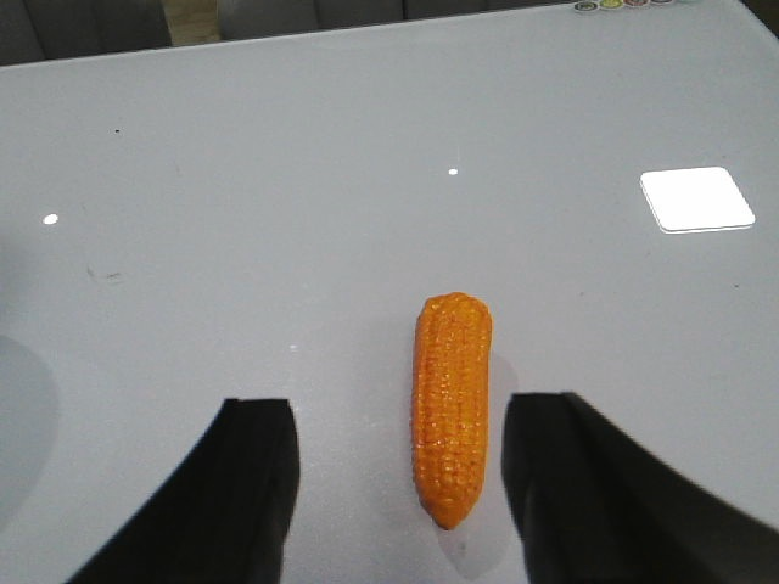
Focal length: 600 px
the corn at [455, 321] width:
4.0 cm
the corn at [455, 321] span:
13.4 cm
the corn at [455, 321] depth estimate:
35.2 cm
